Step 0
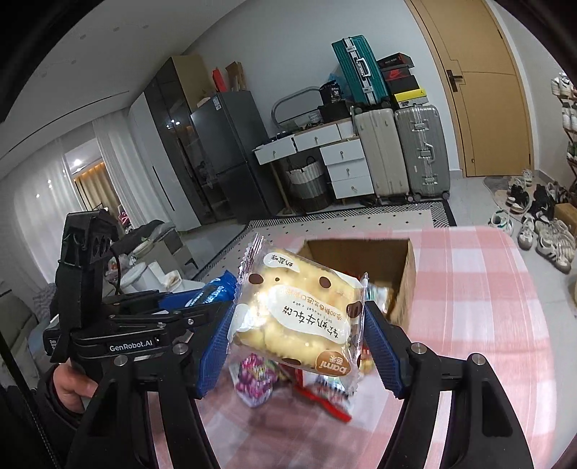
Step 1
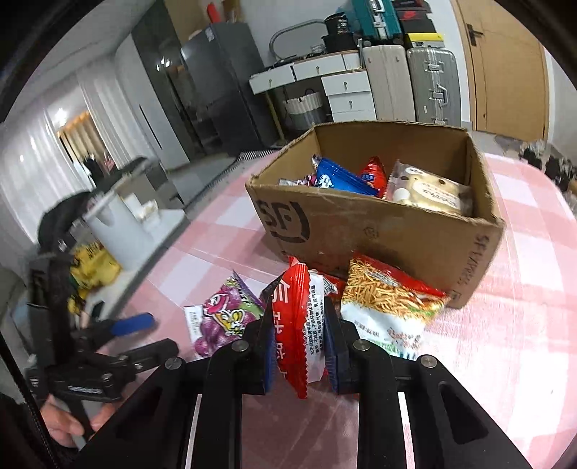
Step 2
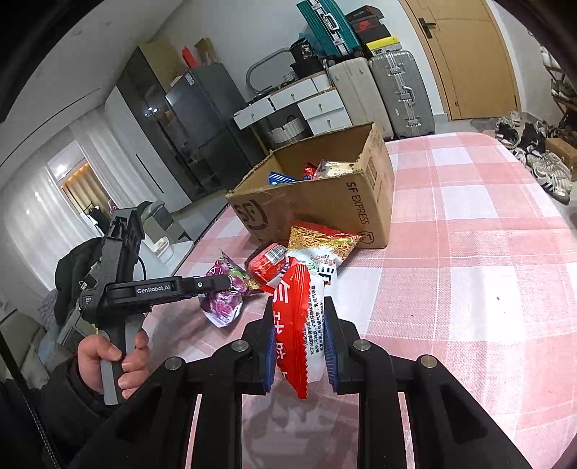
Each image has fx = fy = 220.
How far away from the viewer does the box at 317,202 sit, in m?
0.2 m.
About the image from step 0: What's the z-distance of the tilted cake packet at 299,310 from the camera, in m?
0.1 m.
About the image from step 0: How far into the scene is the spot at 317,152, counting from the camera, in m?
2.0 m.
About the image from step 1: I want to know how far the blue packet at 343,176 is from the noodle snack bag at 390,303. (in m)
0.1 m.
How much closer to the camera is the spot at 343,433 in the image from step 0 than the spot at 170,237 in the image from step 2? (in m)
1.5 m.
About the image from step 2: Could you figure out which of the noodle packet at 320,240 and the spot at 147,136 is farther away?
The spot at 147,136.
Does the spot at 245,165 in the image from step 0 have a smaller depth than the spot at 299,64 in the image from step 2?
Nope.
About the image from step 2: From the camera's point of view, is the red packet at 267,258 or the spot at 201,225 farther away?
The spot at 201,225.
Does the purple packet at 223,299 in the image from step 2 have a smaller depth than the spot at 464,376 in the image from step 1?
Nope.
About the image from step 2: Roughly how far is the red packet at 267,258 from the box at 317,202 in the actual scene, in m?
0.1 m.
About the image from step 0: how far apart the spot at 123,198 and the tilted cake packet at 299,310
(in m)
3.6 m.
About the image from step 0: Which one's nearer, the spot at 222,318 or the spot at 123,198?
The spot at 222,318.
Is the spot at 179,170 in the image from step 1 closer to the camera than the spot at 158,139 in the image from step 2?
Nope.
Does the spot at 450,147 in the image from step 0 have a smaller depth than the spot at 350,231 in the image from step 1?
Nope.
